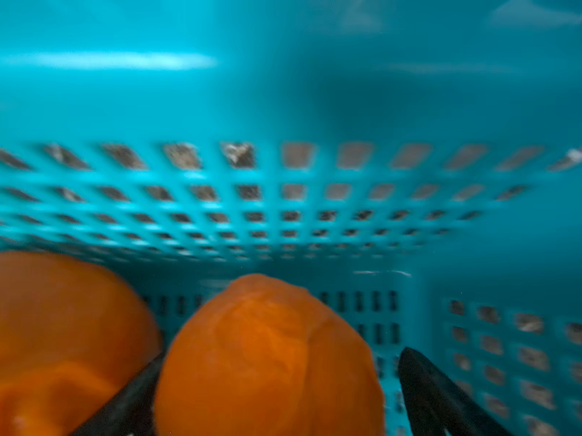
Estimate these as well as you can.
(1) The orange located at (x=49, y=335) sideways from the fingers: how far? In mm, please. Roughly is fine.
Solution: 67 millimetres left.
